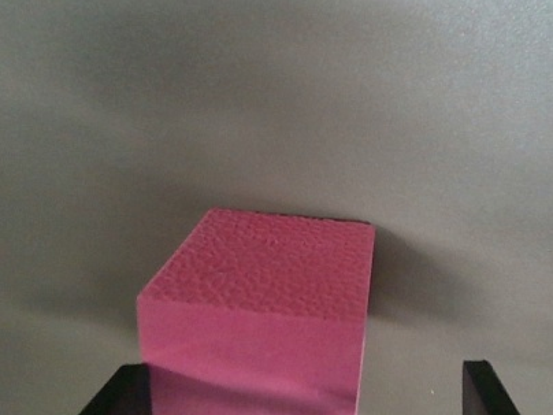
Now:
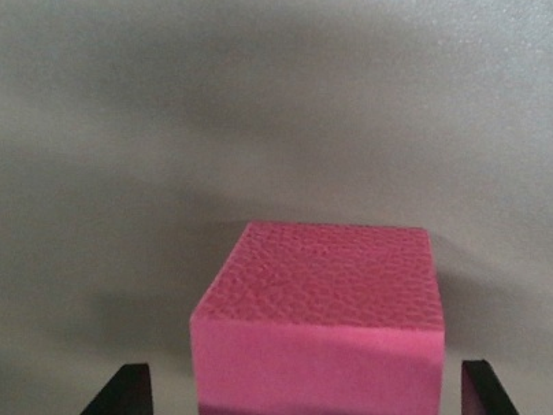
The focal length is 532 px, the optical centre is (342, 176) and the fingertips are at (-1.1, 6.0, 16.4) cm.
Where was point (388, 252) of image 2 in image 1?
[331, 246]
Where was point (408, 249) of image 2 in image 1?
[351, 244]
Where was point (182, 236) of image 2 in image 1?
[151, 215]
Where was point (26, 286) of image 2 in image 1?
[7, 257]
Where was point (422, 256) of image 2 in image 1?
[362, 252]
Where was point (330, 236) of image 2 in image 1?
[282, 226]
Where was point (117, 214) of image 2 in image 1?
[91, 191]
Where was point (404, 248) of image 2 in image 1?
[348, 243]
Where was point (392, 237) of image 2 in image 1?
[339, 231]
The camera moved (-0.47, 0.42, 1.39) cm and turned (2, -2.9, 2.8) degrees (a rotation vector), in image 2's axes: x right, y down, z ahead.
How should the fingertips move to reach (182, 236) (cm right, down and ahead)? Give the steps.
Same point in image 1: (151, 215)
Lens distortion: small
With the camera's turn undone = (151, 215) rotated by (-2, 2.9, -2.8) degrees = (183, 241)
Parallax in y = 241 - 236 = 5 px, too small to triangulate
Depth ≈ 17.8 cm
Right of the camera = (x - centre x) · depth / focal length = (182 - 342) · 17.8 / 532 = -5.4 cm
Down from the camera = (y - centre y) · depth / focal length = (236 - 176) · 17.8 / 532 = 2.0 cm
Offset = (right, down, depth) - fingertips = (-5.4, 2.0, 17.8) - (-1.1, 6.0, 16.4) = (-4.3, -4.0, 1.4) cm
If I closed now, would that point be between the fingertips? no
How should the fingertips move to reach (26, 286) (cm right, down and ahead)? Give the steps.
Same point in image 1: (7, 257)
Lens distortion: too large to triangulate
Depth ≈ 18.8 cm
Right of the camera ≈ -11.3 cm
Down from the camera ≈ 4.0 cm
Offset = (right, down, depth) - fingertips = (-11.3, 4.0, 18.8) - (-1.1, 6.0, 16.4) = (-10.2, -2.0, 2.4) cm
If I closed now, would that point be between the fingertips? no
